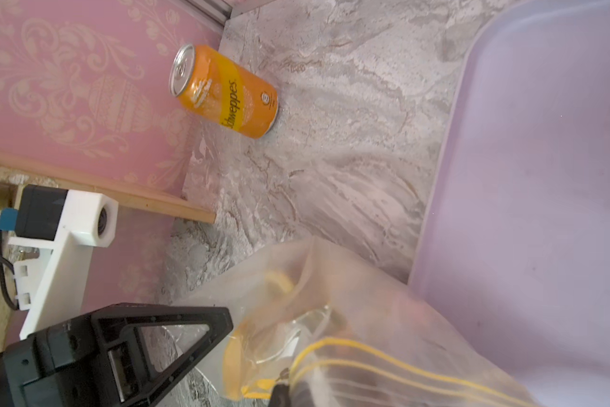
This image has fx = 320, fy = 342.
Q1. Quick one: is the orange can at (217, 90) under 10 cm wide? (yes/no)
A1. Yes.

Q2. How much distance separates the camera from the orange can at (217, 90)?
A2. Approx. 0.327 m.

